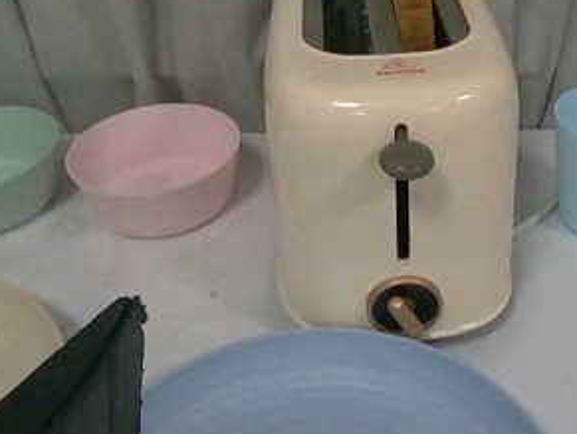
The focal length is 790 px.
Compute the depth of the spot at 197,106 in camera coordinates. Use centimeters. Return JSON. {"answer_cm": 59.6}
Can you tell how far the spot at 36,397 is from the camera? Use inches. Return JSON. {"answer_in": 3.4}
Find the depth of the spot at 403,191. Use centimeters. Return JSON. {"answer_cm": 36.8}
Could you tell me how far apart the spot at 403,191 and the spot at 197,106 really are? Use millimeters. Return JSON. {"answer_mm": 268}
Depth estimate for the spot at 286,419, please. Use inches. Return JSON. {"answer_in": 16.1}
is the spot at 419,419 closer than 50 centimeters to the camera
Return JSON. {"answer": true}
